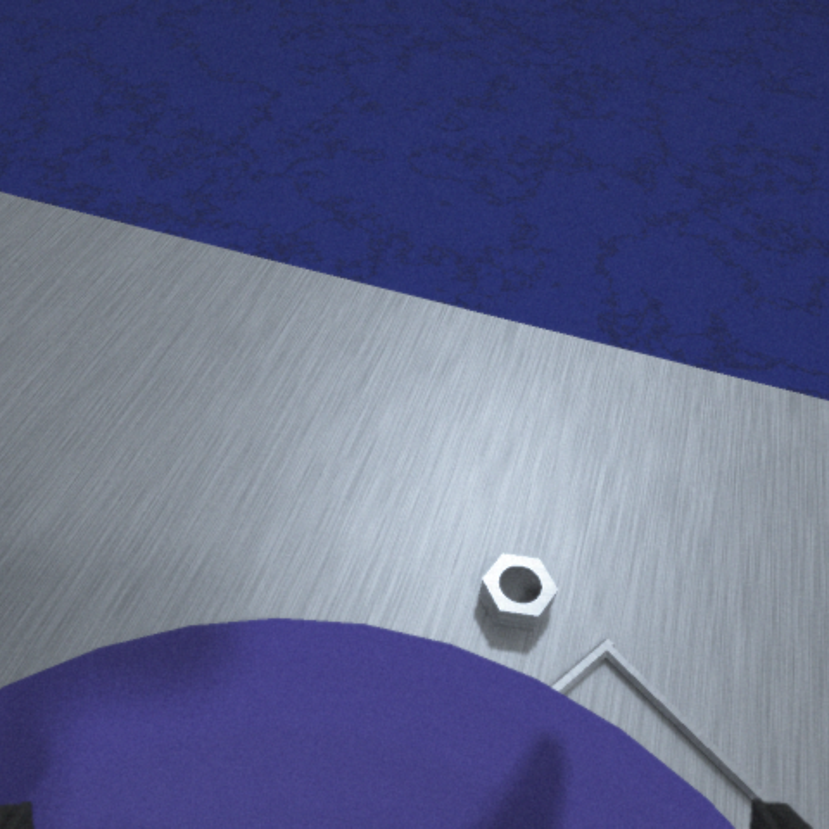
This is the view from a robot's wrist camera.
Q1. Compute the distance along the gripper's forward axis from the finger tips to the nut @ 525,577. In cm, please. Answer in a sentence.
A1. For the fingertips to be even with the nut @ 525,577, the arm must advance 10 cm.

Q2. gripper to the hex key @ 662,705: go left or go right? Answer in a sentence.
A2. Horizontally, the hex key @ 662,705 is offset from the gripper to the right.

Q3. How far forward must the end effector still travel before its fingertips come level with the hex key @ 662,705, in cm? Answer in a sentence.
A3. Looking down the gripper's axis, the fingertips are behind the hex key @ 662,705 by 8 cm.

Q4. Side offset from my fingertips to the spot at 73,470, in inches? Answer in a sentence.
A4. The lateral shift required before the jaws line up with the spot at 73,470 is 3 in left.

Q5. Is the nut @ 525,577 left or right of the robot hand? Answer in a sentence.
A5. Compared with the jaws, the nut @ 525,577 is off to the right.

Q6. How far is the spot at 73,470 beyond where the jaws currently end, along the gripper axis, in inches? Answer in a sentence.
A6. Only counting the approach direction, the spot at 73,470 is forward of the fingertip plane by 5 in.

